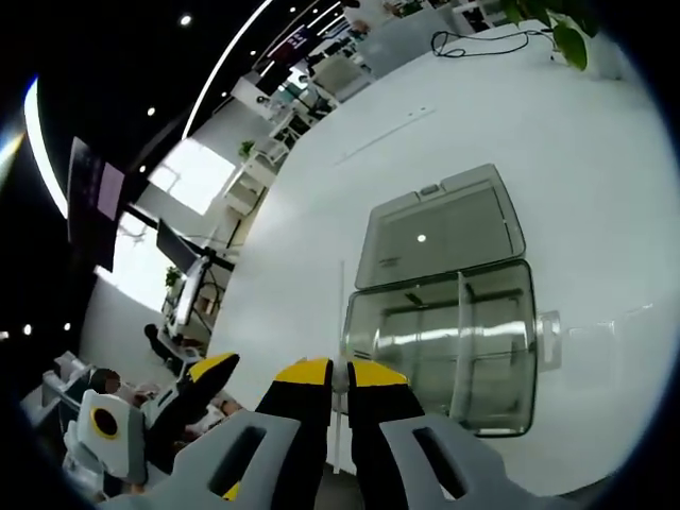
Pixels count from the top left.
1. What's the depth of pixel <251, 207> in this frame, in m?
About 4.367 m.
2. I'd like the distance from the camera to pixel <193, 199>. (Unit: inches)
About 161.2 in.
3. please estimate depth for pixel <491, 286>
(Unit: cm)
About 15.5 cm.
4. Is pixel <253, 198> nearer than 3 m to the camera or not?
No.
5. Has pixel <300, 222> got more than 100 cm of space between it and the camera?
No.
